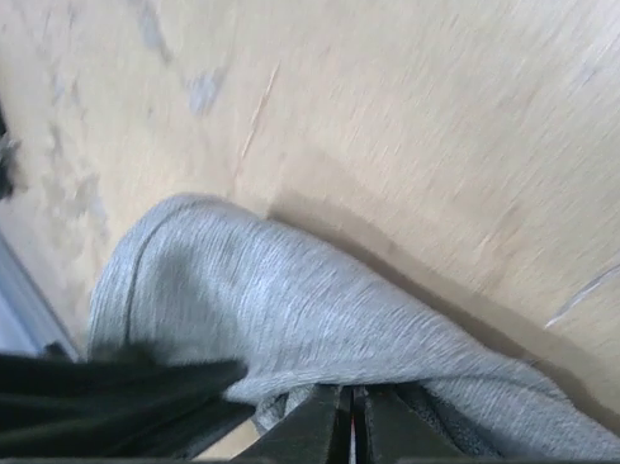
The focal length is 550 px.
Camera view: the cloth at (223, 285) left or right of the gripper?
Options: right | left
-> left
